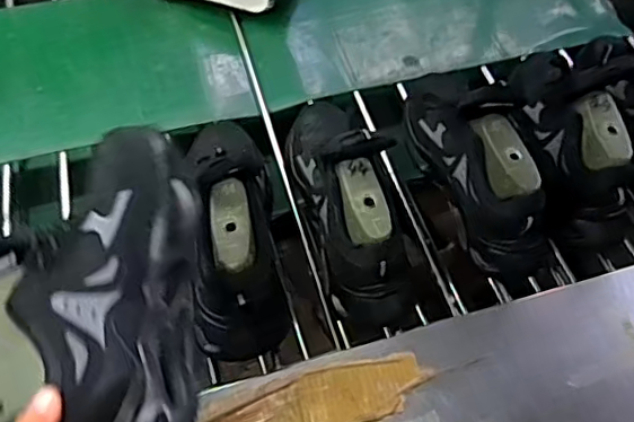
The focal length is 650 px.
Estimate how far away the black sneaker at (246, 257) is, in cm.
68.1
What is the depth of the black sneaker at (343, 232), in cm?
76.3
